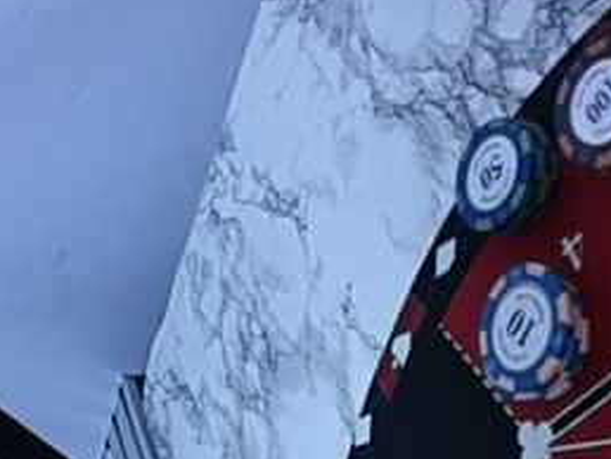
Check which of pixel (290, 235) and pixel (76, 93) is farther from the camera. Pixel (76, 93).
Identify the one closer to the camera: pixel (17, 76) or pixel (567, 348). Pixel (567, 348).
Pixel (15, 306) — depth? ~65.9 cm.
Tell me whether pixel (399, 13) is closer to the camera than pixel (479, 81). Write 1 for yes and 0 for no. 0
